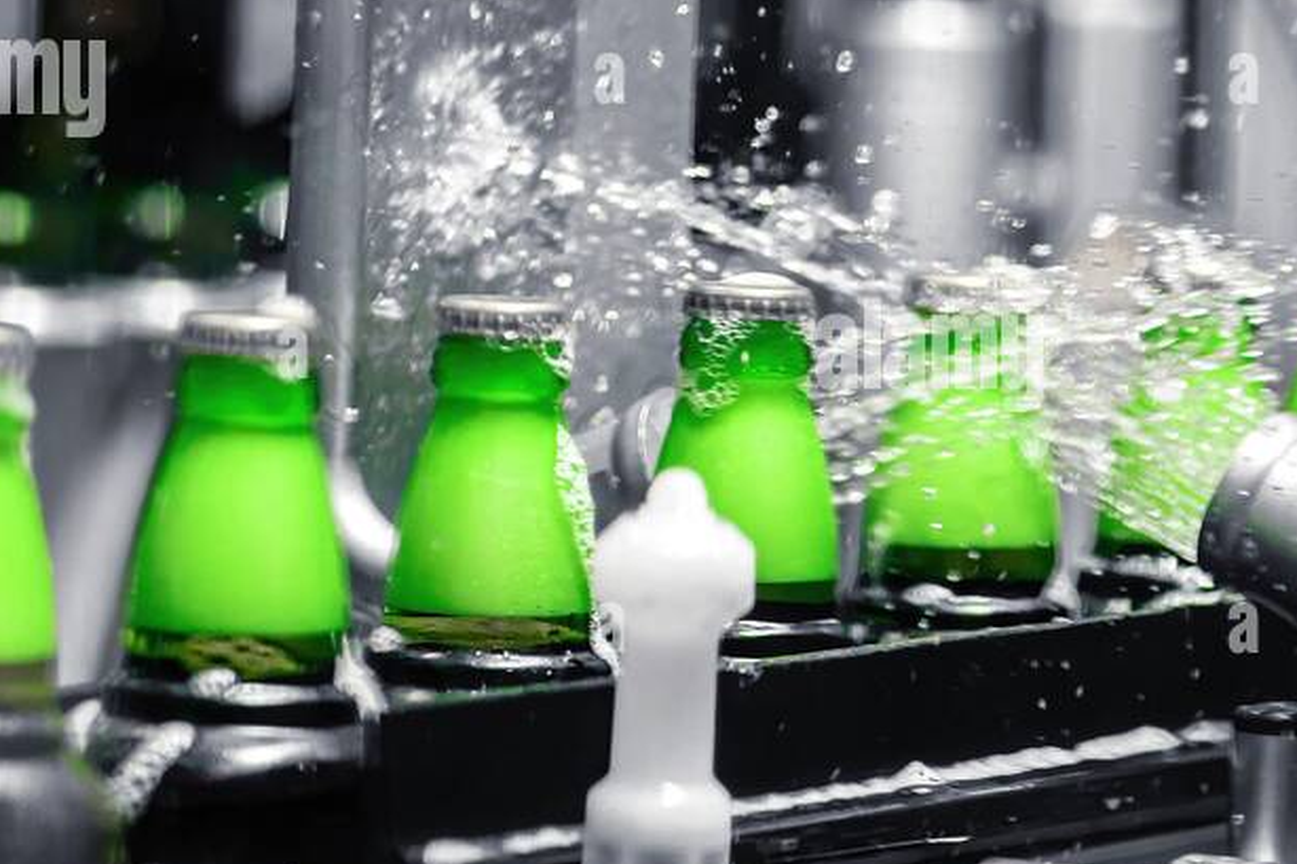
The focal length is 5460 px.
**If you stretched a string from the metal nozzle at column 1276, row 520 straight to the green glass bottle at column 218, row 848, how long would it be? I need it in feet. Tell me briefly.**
Around 0.7 feet, point to point.

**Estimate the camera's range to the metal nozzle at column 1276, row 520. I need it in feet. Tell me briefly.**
Close to 3.6 feet.

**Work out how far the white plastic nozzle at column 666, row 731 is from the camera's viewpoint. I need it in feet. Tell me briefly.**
The white plastic nozzle at column 666, row 731 sits about 3.5 feet away.

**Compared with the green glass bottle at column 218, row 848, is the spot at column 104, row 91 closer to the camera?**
No

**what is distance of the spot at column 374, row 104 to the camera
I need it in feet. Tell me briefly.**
It's about 4.0 feet away.

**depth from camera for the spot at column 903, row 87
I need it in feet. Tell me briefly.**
Maybe 5.0 feet.

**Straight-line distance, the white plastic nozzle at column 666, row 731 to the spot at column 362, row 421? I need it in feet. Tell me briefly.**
I'd say 0.7 feet.

